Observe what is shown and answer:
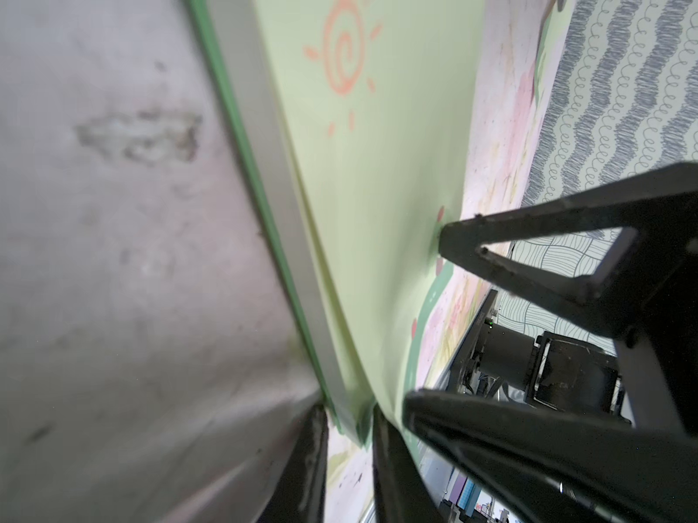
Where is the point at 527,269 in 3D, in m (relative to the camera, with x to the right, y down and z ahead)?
(0.075, 0.003, 0.124)

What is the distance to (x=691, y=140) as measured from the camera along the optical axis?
1.435ft

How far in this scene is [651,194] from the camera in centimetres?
8.9

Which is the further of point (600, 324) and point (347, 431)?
point (600, 324)

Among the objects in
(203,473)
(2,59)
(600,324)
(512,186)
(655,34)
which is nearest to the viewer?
(2,59)

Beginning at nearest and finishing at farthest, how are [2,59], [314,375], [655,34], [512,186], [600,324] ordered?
[2,59]
[314,375]
[600,324]
[512,186]
[655,34]

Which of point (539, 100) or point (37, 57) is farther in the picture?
point (539, 100)

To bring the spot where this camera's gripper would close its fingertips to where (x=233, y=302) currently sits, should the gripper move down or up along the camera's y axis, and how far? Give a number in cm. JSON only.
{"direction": "up", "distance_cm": 4.1}

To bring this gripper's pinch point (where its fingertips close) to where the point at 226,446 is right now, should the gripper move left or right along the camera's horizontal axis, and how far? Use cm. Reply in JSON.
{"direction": "left", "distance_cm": 2.7}

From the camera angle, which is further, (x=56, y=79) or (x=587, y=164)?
(x=587, y=164)

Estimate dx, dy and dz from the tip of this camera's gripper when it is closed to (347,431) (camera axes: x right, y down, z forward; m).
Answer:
(-0.001, 0.004, 0.001)

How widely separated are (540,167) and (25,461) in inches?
27.16

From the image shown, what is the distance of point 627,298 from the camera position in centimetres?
11.1

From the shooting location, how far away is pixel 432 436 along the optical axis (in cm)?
7.1

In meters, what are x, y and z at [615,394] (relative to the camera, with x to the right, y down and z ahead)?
(0.257, 0.120, 0.284)

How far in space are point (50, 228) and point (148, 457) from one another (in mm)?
39

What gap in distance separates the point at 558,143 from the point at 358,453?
2.023ft

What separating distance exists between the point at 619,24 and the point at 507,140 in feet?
1.398

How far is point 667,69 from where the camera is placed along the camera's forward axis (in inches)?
16.93

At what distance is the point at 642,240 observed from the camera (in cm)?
9.7

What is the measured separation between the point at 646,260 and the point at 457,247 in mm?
61

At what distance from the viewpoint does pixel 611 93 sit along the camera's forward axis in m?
0.473

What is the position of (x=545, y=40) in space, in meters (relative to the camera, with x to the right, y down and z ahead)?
(0.185, -0.195, 0.270)

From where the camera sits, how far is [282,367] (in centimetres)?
7.5

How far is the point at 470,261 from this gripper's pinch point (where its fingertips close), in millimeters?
74

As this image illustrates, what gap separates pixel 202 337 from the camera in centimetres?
5.3

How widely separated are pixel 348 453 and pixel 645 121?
2.111ft
